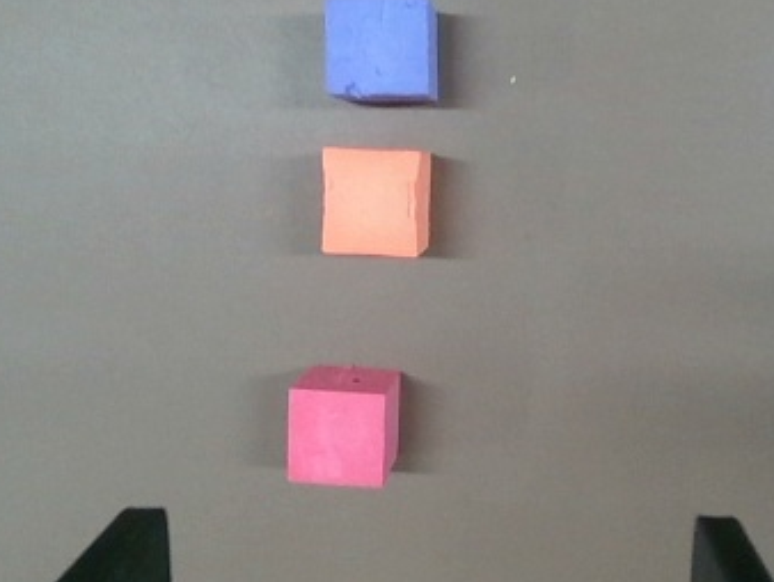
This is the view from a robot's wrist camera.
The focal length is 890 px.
* **viewer distance to the red-pink cube at (340, 404):** 21.4 inches
* **grip width for the orange block:** 2.4 inches
* **point-to-point distance the orange block at (376, 191)–the red-pink cube at (340, 404):** 5.2 inches
